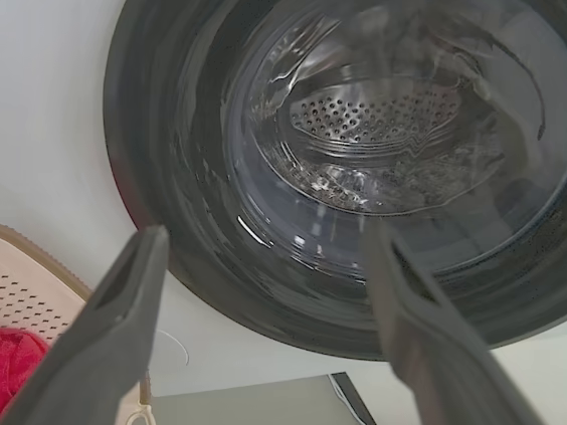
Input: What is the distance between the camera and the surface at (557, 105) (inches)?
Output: 15.4 inches.
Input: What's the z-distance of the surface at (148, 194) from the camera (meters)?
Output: 0.455 meters.
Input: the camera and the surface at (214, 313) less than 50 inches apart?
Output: Yes.
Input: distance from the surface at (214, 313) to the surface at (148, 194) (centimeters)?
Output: 19.3 centimeters.
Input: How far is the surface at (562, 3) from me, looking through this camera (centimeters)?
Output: 32.8 centimeters.
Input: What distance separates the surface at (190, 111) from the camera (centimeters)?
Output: 41.7 centimeters.
